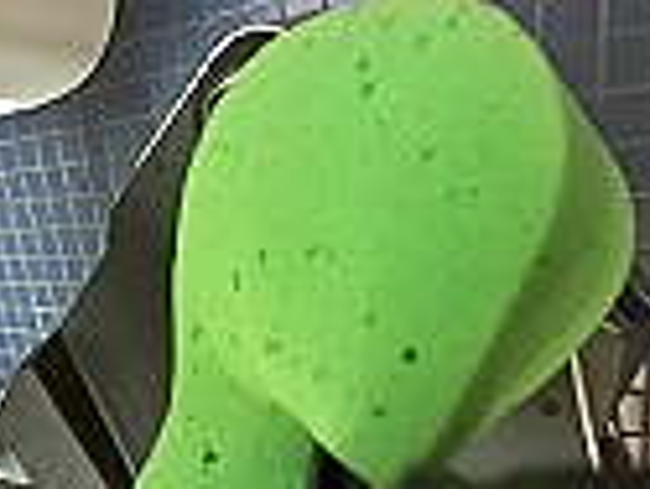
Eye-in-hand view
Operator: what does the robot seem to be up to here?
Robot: handling a green sponge
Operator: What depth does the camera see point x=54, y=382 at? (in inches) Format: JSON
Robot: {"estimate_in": 17.3}
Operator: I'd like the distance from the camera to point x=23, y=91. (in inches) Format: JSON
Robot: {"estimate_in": 24.3}
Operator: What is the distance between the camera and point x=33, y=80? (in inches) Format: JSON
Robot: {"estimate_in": 23.8}
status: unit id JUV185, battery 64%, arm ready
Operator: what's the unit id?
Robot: the unit id is JUV185.
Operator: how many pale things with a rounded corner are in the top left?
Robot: just one
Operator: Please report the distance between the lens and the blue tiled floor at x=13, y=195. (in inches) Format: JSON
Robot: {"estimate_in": 30.1}
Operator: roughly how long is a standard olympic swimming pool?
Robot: an olympic swimming pool is 50 metres long.
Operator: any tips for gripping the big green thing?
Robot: squeeze gently, it's soft
